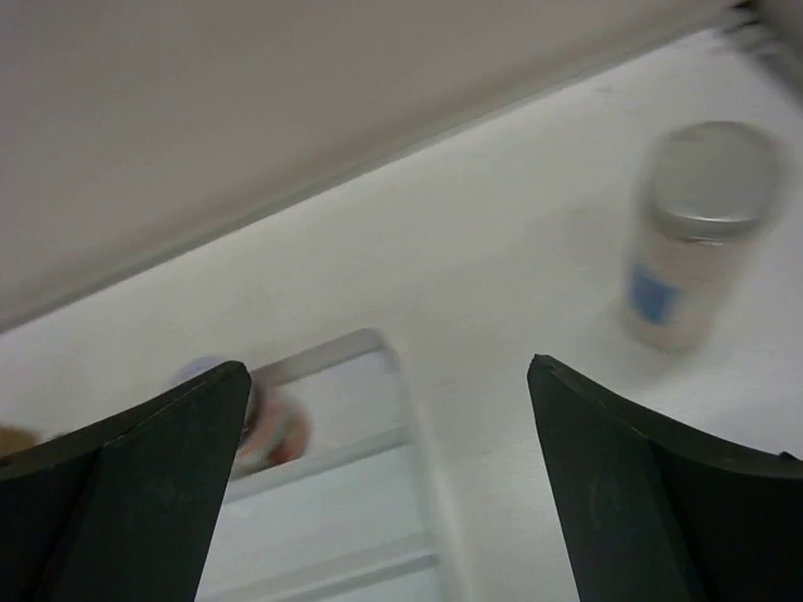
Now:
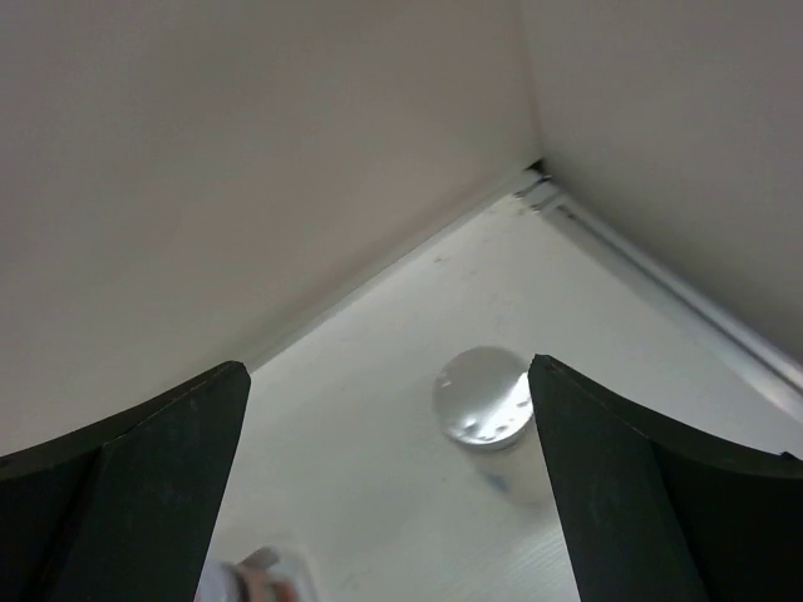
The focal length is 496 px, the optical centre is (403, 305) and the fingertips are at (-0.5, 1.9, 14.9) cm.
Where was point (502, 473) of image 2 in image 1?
[674, 284]
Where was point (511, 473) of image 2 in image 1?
[687, 286]
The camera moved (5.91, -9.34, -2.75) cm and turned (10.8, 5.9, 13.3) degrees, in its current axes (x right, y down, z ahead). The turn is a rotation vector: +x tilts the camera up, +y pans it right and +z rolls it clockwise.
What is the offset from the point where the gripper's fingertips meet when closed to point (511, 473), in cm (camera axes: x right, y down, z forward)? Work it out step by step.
Same point in image 1: (687, 286)
Lens distortion: small
Corrected for the turn = (687, 286) rotated by (-10.8, -5.9, -13.3) degrees = (622, 322)
Shift in y = 322 - 473 = -151 px
Pixels from centre = 322 - 305 = 17 px
Depth = (focal length * move down - pixels from centre * move ahead) / shift = (496 * (-9.34) - 17 * (-2.75)) / (-151) = (-4632.64 - (-46.75)) / (-151) = -4585.89 / (-151) = 30.4 cm
Right of the camera = (x - centre x) * depth / focal length = (511 - 403) * 30.4 / 496 = 6.6 cm
Down from the camera = (y - centre y) * depth / focal length = (473 - 305) * 30.4 / 496 = 10.3 cm
From the fingertips = (right, down, depth) - fingertips = (6.6, 10.3, 30.4) - (-0.5, 1.9, 14.9) = (7.1, 8.4, 15.5) cm
Between the fingers? no
